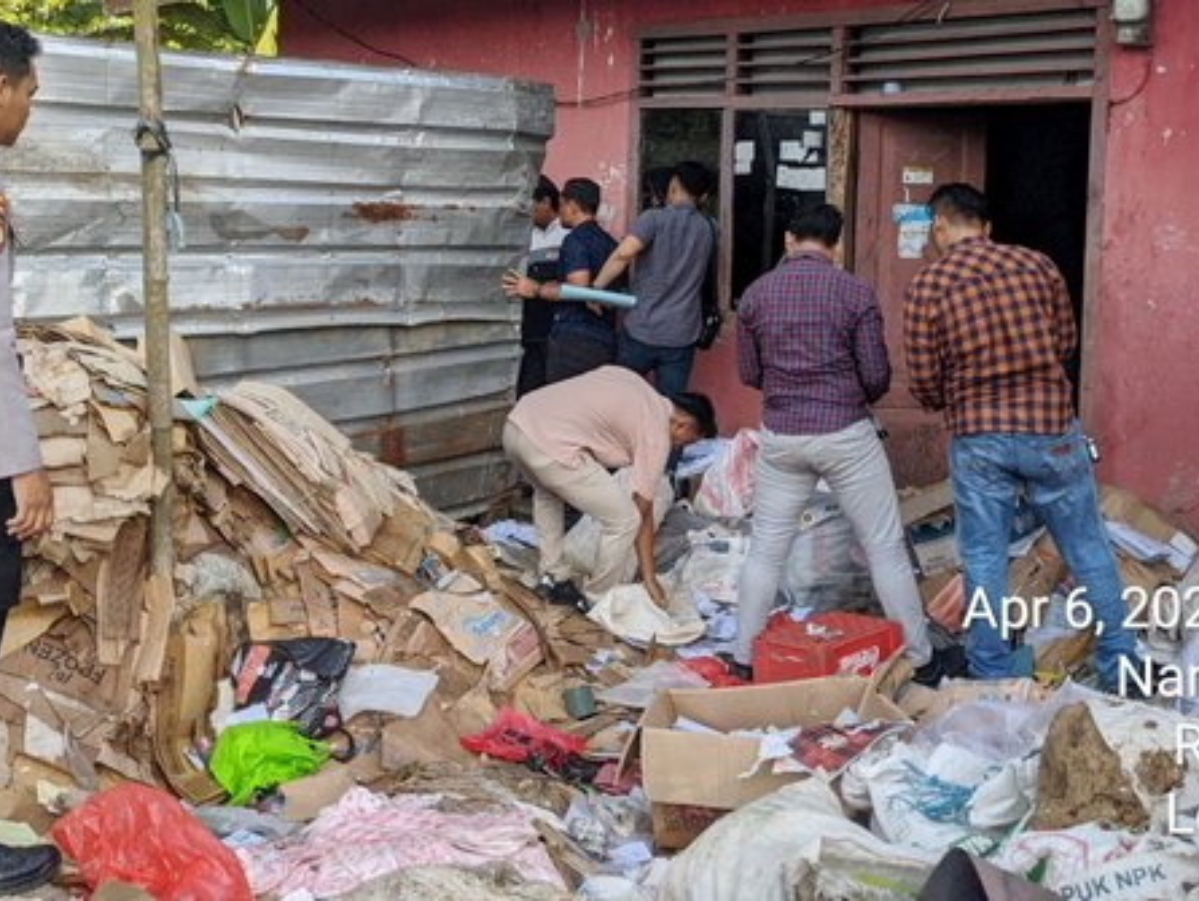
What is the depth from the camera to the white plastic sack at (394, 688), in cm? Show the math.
Edges: (339, 691), (436, 688)
Real span parallel to the image plane ~ 32.1 cm
Span in pixels = sqrt((436 - 339)**2 + (691 - 688)**2) = 97 px
Focal length ~ 1910 px
Depth = focal length * real span / span in pixels = 1910 * 32.1 / 97 = 632.1 cm
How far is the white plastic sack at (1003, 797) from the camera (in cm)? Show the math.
Edges: (968, 823), (1039, 761)
Real span parallel to the image plane ~ 23.6 cm
Span in pixels = sqrt((1039 - 968)**2 + (823 - 761)**2) = 94 px
Depth = focal length * real span / span in pixels = 1910 * 23.6 / 94 = 479.5 cm
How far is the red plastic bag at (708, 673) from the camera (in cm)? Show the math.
Edges: (679, 661), (745, 680)
Real span parallel to the image plane ~ 25.5 cm
Span in pixels = sqrt((745 - 679)**2 + (680 - 661)**2) = 69 px
Depth = focal length * real span / span in pixels = 1910 * 25.5 / 69 = 705.9 cm
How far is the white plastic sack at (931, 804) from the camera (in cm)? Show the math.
Edges: (870, 772), (996, 772)
Real span parallel to the image plane ~ 32.3 cm
Span in pixels = 996 - 870 = 126 px
Depth = focal length * real span / span in pixels = 1910 * 32.3 / 126 = 489.6 cm
